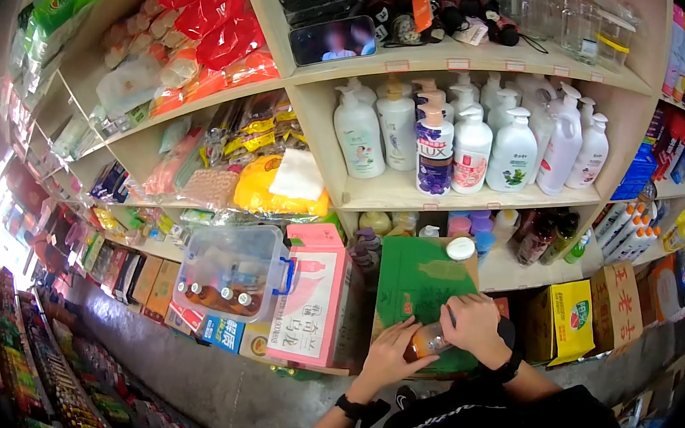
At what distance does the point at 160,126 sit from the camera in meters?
0.783

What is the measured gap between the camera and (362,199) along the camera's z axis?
0.686 meters

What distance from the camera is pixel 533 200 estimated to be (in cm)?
58.1

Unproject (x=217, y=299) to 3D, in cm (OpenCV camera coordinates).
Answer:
(-38.3, 27.2, 71.9)

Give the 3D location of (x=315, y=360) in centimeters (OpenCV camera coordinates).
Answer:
(-6.0, 33.8, 53.4)

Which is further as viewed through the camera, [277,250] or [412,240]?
[277,250]

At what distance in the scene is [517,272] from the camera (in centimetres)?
84.3

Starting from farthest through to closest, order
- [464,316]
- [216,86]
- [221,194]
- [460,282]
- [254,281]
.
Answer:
[254,281], [221,194], [460,282], [216,86], [464,316]

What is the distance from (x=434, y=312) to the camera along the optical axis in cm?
49.8

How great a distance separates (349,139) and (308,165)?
0.508 feet

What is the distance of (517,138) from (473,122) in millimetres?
116

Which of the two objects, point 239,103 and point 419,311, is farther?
point 239,103

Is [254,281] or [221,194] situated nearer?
[221,194]

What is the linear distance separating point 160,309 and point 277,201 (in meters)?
1.064

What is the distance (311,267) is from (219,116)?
2.033ft

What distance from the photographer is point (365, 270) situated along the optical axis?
80.8 cm

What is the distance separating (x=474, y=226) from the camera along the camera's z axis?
752 mm

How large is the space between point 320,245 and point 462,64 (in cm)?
53.8

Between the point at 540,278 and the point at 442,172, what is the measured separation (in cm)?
68.5

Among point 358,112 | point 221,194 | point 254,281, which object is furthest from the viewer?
point 254,281

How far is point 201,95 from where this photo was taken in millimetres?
474

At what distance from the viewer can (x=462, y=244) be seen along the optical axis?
0.530 metres

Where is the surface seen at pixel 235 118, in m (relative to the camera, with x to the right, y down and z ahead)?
(-0.361, -0.315, 0.791)
